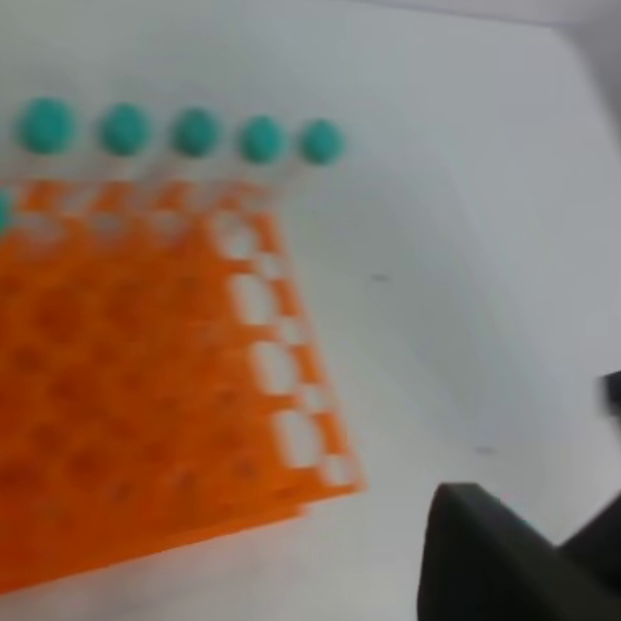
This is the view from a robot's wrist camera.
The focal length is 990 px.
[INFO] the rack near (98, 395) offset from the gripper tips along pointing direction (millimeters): 288
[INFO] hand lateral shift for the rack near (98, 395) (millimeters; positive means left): +34
